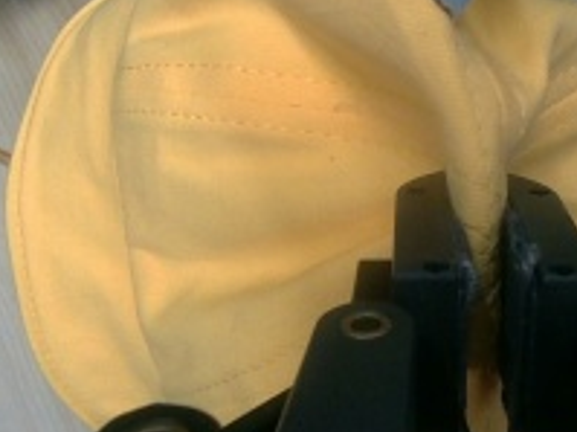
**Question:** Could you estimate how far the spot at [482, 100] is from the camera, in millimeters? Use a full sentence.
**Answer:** The depth of the spot at [482, 100] is 91 mm.

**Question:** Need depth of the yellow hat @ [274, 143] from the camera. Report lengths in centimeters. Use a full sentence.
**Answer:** The depth of the yellow hat @ [274, 143] is 12.9 cm.

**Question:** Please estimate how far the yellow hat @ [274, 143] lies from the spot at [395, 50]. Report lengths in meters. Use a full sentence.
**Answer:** Going straight from the yellow hat @ [274, 143] to the spot at [395, 50] covers 0.041 m.

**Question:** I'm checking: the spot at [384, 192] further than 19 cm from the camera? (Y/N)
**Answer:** N

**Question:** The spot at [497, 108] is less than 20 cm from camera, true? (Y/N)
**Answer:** Y

